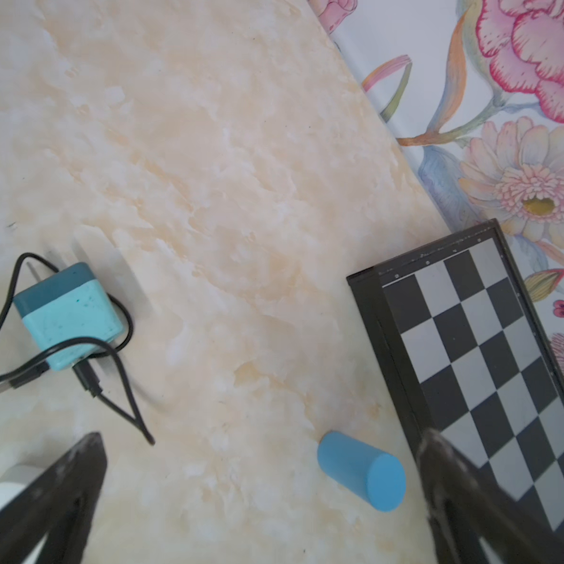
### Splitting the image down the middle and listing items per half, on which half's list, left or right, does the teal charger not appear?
Right

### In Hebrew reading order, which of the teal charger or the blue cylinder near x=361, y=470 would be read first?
The blue cylinder

